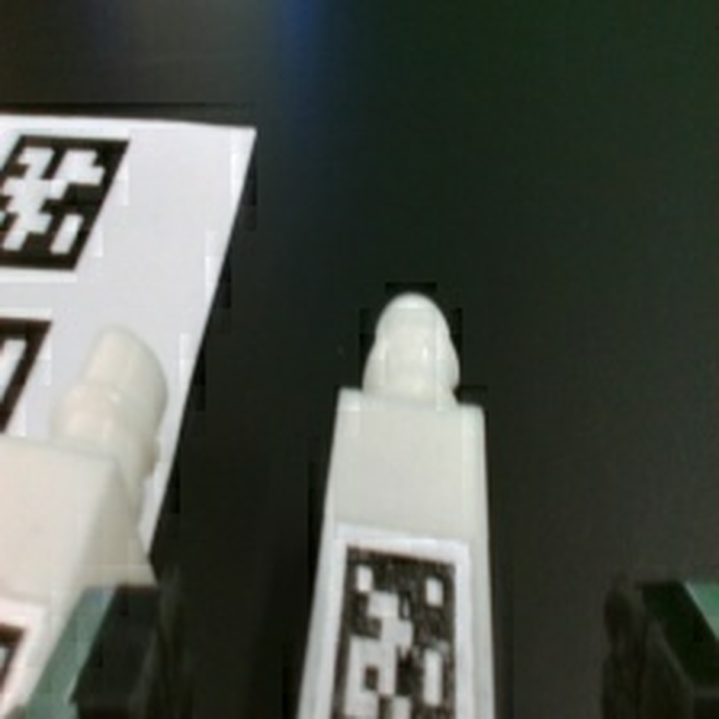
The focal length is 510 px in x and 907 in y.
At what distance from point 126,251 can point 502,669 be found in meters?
0.144

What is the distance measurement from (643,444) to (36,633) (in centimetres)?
14.4

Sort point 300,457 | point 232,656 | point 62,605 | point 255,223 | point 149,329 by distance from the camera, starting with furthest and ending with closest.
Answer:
point 255,223
point 149,329
point 300,457
point 232,656
point 62,605

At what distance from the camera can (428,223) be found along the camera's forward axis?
18.5 centimetres

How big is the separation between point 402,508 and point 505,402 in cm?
6.4

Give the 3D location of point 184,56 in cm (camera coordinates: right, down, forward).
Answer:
(-8.5, -7.9, 24.1)

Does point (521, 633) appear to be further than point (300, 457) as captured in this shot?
No

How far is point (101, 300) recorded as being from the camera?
6.60 inches

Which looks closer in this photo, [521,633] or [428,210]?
[521,633]

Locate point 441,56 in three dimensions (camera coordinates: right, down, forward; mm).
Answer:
(36, -79, 241)

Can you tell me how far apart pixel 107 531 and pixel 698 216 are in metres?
0.198

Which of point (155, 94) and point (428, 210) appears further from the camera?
point (155, 94)

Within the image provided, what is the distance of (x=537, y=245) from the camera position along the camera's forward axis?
17.9cm

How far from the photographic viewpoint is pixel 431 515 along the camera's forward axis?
3.67 inches

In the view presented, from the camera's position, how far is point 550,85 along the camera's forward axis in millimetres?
228

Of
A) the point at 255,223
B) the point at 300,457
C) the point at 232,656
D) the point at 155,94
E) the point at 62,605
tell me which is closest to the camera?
the point at 62,605

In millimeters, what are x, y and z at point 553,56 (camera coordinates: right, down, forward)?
(89, -79, 239)

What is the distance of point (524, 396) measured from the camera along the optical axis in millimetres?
149

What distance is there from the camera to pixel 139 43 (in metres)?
0.247

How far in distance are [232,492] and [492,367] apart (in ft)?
0.258

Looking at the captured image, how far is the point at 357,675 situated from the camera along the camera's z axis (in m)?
0.081

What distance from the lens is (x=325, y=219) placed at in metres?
0.186

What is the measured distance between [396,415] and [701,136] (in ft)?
0.585
